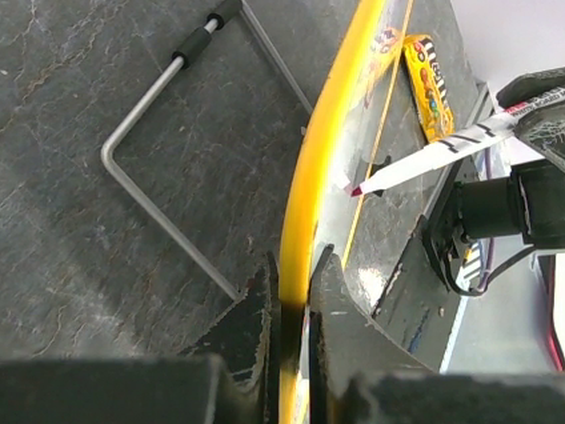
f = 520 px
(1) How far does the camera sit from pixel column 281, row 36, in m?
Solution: 0.349 meters
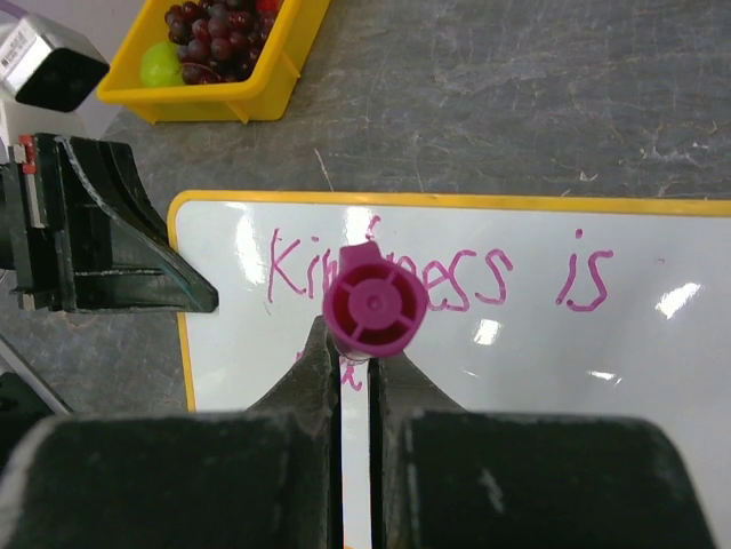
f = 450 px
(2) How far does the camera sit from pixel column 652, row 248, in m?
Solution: 0.161 meters
